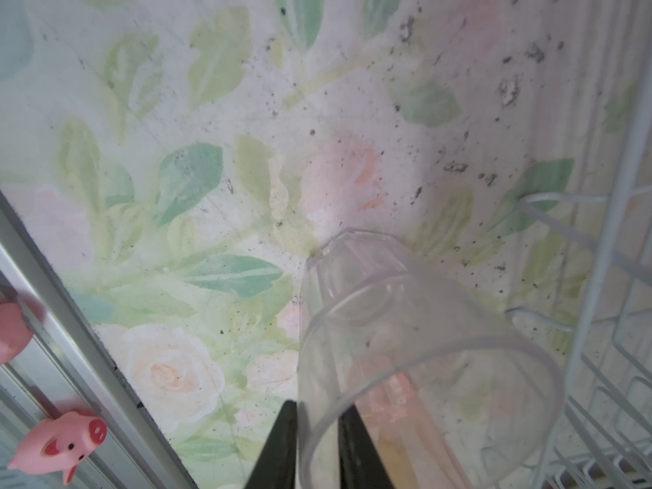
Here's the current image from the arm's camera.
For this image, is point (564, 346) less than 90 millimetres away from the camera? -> no
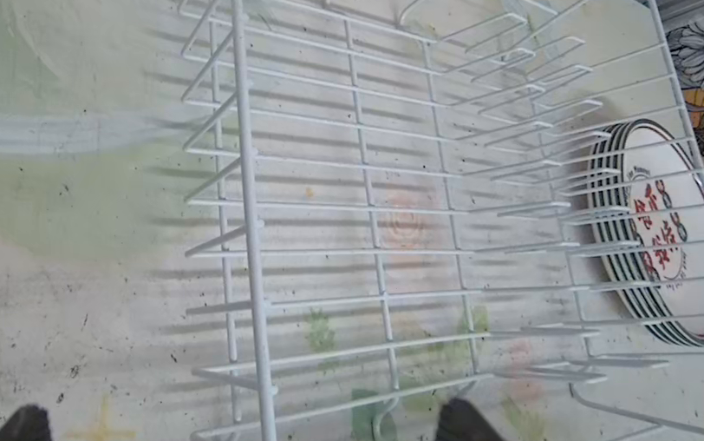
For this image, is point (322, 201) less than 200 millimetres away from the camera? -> no
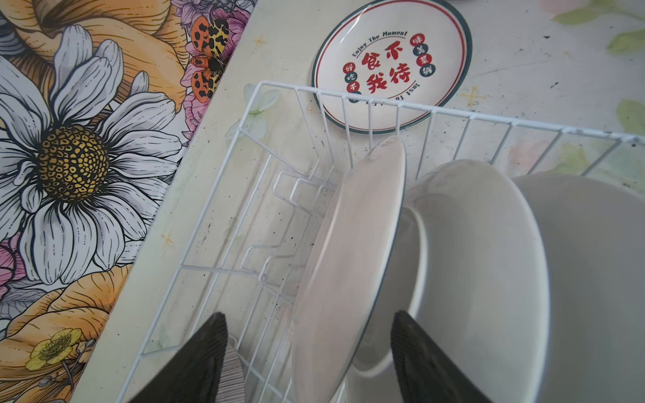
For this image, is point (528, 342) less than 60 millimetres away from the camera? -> no
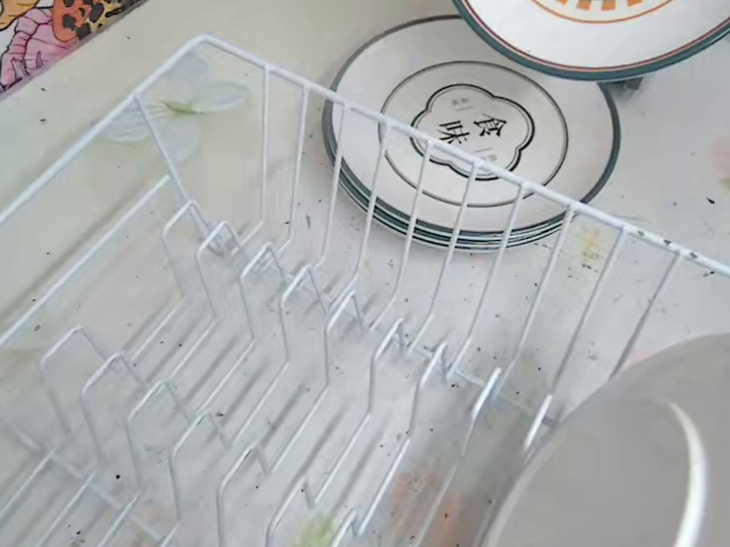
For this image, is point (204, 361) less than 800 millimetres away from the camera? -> yes
